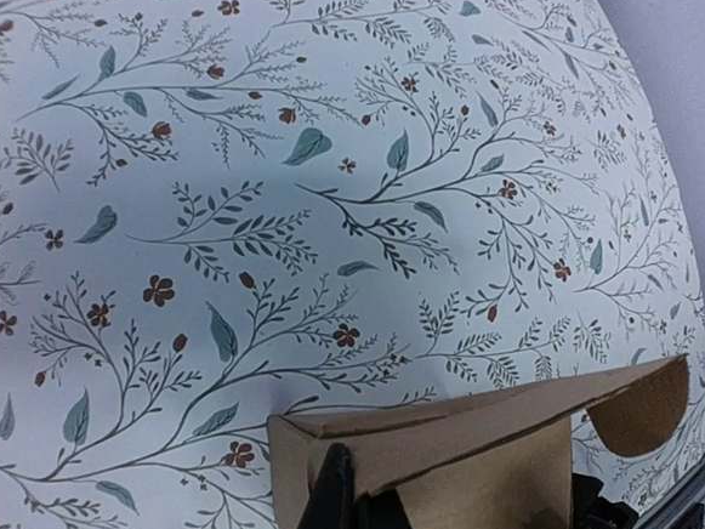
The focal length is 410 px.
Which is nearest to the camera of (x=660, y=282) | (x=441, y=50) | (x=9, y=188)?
(x=9, y=188)

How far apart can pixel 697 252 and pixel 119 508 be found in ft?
2.094

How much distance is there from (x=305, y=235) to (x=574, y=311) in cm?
21.4

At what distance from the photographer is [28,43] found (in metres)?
0.194

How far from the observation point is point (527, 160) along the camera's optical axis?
0.302 m

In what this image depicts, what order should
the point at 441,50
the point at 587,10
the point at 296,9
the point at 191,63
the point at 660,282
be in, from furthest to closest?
the point at 587,10, the point at 660,282, the point at 441,50, the point at 296,9, the point at 191,63

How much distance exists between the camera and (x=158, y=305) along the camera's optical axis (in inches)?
7.86

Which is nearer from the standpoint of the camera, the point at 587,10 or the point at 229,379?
the point at 229,379

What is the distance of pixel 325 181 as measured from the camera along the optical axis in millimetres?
243

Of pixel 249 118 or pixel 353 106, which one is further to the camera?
pixel 353 106

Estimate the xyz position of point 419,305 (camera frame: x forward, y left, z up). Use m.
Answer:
(0.247, -0.040, -0.025)

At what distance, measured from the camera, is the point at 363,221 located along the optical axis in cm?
24.6

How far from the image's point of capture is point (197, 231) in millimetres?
214

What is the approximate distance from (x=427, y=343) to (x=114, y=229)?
0.192 meters

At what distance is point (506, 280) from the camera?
0.893 feet

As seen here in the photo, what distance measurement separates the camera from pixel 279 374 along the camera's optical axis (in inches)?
8.41

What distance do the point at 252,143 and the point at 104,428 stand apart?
181 millimetres

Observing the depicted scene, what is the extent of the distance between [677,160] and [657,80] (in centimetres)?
12.1

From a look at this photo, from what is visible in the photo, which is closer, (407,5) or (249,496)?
(249,496)

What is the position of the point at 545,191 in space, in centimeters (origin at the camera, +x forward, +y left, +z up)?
(30.2, -15.4, 5.8)

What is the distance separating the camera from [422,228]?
10.17 inches

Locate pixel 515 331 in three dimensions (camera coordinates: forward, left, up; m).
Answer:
(0.267, -0.111, -0.047)

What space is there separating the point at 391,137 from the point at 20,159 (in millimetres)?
238
